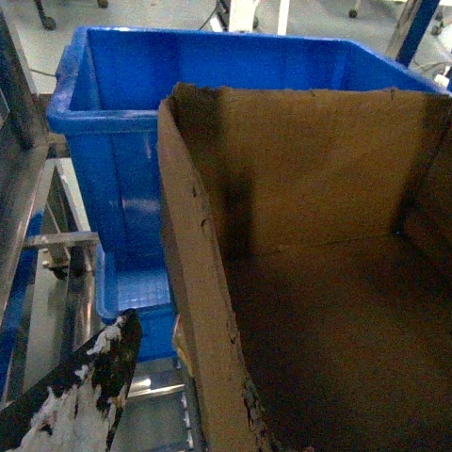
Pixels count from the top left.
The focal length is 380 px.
Gripper needs to go left or right to reach the box at (355,311)?

Right for the box at (355,311).

How far should the end effector advance along its axis to be level with the box at (355,311)?

Something like 234 mm.

